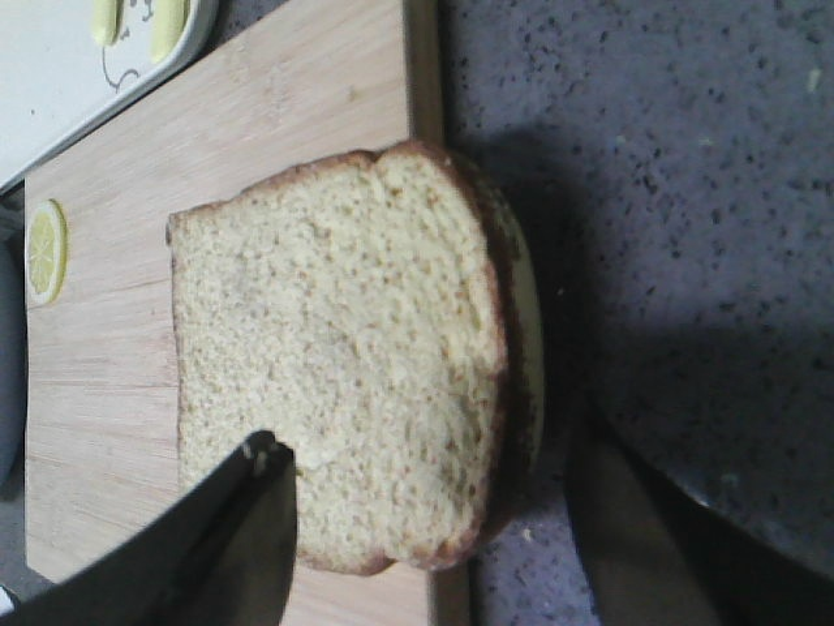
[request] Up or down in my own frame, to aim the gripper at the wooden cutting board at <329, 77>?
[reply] up
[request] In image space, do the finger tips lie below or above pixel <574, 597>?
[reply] above
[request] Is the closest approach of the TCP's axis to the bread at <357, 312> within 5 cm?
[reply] yep
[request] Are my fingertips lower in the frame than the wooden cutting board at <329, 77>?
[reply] yep
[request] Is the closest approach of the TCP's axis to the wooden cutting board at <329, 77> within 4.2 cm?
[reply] nope
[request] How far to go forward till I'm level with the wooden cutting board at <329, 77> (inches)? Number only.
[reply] 4.7
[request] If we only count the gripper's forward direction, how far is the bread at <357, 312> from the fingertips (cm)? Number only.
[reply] 5.7
